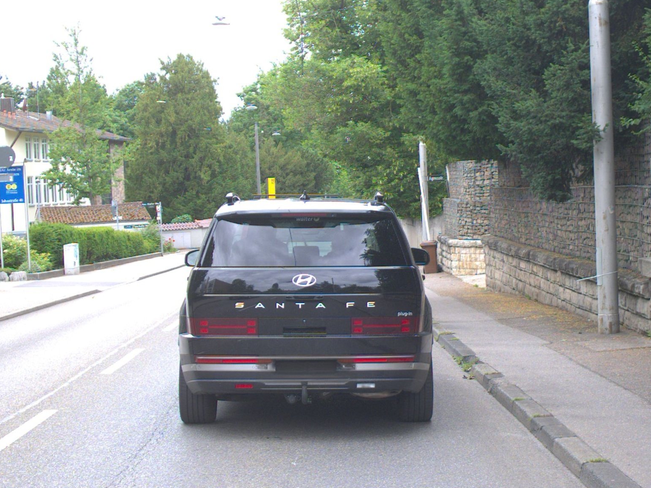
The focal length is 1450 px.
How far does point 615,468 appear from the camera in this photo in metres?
8.51

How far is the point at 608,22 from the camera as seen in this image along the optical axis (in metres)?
16.4

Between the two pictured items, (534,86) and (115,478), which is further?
(534,86)

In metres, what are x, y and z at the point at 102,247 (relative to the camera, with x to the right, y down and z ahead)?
(-9.10, 0.15, 59.25)

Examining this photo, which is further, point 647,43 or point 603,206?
point 603,206

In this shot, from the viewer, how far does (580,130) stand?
1682cm

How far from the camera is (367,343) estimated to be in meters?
9.89

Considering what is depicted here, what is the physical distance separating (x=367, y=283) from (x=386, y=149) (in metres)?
46.7

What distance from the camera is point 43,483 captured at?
8910mm

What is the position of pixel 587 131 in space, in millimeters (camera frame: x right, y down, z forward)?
(3053, -1300, 16932)

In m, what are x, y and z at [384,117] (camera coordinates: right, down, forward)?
(2.18, -4.66, 53.67)

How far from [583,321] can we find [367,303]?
10.2 meters

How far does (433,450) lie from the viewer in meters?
9.90

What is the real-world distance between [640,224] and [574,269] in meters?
3.40

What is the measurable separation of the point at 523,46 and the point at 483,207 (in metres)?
18.9

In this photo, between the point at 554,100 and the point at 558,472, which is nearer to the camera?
the point at 558,472

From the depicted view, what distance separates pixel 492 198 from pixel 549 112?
799 inches

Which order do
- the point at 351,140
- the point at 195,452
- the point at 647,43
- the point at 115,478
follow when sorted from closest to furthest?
the point at 115,478
the point at 195,452
the point at 647,43
the point at 351,140

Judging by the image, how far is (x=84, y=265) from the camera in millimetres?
50556

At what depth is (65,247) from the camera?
50908mm

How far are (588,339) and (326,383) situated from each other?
748 centimetres

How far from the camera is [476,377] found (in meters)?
14.7

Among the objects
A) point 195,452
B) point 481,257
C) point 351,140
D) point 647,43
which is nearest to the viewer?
point 195,452
